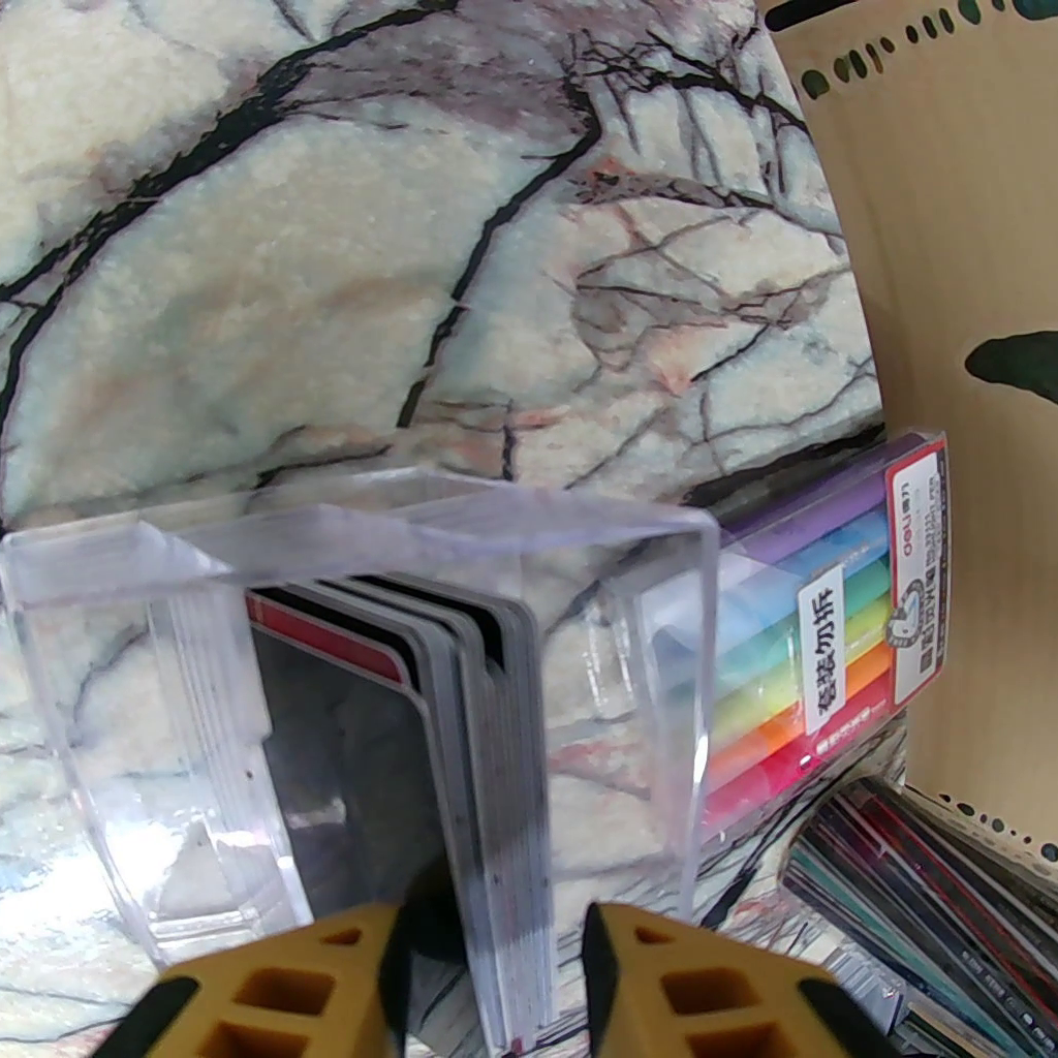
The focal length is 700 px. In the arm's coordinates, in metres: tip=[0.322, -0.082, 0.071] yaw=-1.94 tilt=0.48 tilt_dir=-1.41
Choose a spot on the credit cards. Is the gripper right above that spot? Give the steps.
Credit cards: at (503, 724)
Spot straight below the gripper: (508, 862)
Offset right in the picture: about 0.000 m
Offset up in the picture: about 0.022 m
Picture right, in the arm's axes = (cos(yaw), sin(yaw)) = (cos(-1.94), sin(-1.94)) = (-0.361, -0.933)
Picture up, in the arm's axes = (-sin(yaw), cos(yaw)) = (0.933, -0.361)
Move = offset right * picture right + offset up * picture up = 0.000 * (-0.361, -0.933) + 0.022 * (0.933, -0.361) = (0.021, -0.008) m
Goal = tip + move = (0.322, -0.082) + (0.021, -0.008) = (0.343, -0.090) m
Length of the move = sqrt(0.021^2 + (-0.008)^2) = 0.022 m
Lined up (within 0.02 m)? 0.022 >= 0.02, so no
